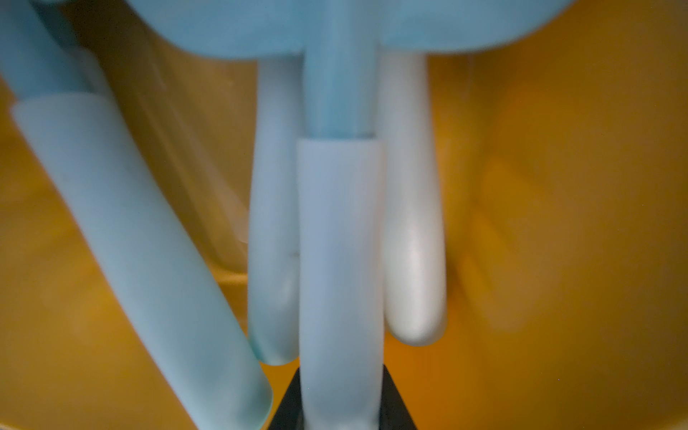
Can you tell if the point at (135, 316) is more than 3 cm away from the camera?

Yes

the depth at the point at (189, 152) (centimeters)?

8.3

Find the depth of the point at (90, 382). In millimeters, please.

91

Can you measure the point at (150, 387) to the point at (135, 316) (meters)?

0.061

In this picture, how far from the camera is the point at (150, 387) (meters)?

0.106

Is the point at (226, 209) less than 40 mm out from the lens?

No

